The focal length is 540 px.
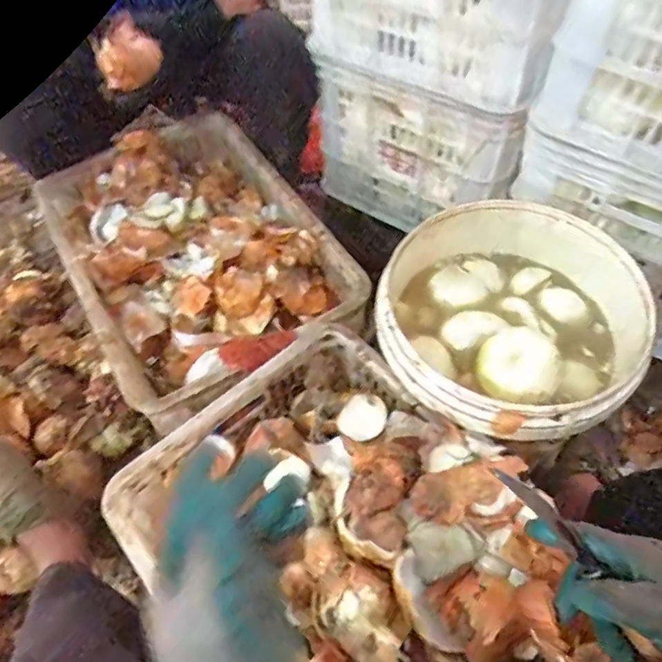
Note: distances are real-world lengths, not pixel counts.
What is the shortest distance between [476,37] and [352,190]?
0.375 metres

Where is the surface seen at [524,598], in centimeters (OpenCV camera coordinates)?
(17.9, 24.7, 49.8)

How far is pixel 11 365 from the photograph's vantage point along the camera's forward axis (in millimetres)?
922

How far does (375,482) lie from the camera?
0.576 m

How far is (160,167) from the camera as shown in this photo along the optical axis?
0.940 meters

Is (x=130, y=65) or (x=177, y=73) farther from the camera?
(x=177, y=73)

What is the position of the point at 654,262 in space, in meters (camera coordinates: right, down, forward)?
(0.416, -0.089, 0.692)

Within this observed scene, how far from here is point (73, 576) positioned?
0.657 metres

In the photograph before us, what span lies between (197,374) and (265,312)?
5.68 inches

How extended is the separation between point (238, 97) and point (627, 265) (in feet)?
2.287

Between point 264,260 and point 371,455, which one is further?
point 264,260

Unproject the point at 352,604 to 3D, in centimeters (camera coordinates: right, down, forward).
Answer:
(2.0, 25.5, 49.9)

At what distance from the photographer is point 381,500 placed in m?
0.580

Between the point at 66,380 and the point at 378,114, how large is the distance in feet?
2.198

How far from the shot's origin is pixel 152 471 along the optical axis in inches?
25.11

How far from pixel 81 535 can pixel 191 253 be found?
17.82 inches

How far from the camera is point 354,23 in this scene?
0.745 m

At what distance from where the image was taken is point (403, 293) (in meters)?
0.733

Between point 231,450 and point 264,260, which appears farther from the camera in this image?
point 264,260

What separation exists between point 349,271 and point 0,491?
1.827 ft

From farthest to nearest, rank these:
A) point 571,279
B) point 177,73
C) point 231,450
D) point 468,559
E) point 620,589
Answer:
point 177,73, point 571,279, point 231,450, point 468,559, point 620,589

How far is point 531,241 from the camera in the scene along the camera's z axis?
0.751 metres

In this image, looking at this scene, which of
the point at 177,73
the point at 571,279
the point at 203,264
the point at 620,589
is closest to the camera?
the point at 620,589
